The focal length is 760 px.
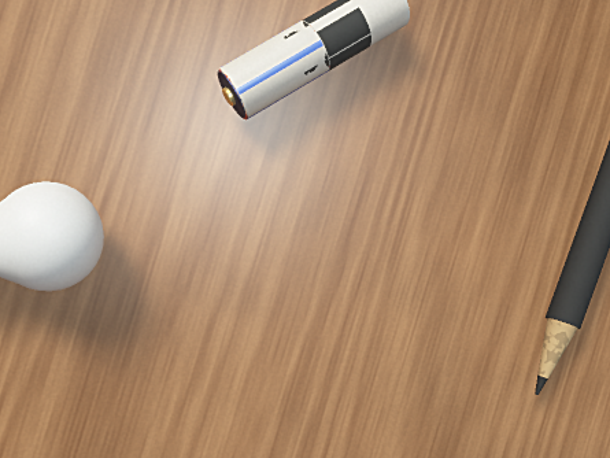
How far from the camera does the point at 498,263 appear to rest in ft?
0.713

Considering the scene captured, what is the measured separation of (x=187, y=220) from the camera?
0.646 ft

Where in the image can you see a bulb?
[22,240]

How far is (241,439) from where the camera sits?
7.88 inches

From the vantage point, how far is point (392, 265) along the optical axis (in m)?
0.210

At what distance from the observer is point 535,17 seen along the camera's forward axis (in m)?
0.220

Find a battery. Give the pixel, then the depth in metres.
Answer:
(314, 45), 0.190 metres

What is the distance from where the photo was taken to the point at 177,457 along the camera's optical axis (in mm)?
196

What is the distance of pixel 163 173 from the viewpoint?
19.6cm

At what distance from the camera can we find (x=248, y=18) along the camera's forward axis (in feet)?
0.659

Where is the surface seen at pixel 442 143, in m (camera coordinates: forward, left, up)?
(0.213, -0.037, 0.023)

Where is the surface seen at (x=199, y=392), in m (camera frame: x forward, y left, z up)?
(0.197, 0.028, -0.043)

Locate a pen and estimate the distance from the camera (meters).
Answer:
(599, 220), 0.215 meters
